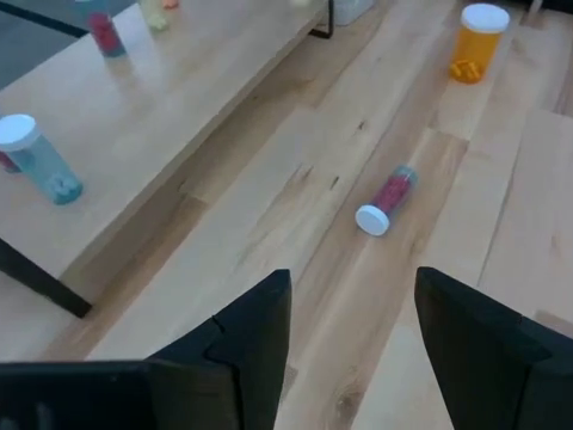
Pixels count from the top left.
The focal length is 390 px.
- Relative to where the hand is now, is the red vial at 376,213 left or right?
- Looks like right.
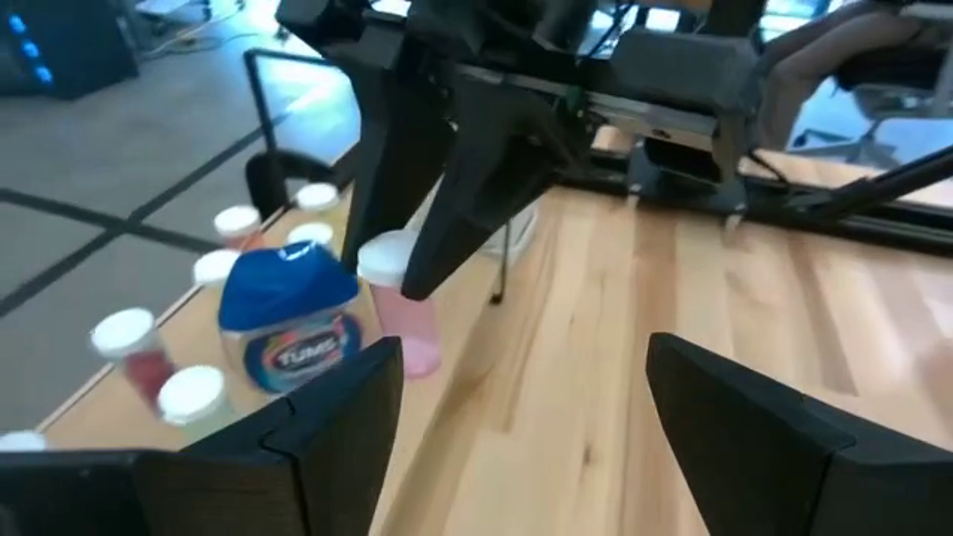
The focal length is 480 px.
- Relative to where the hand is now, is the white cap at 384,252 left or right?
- Looks like left.
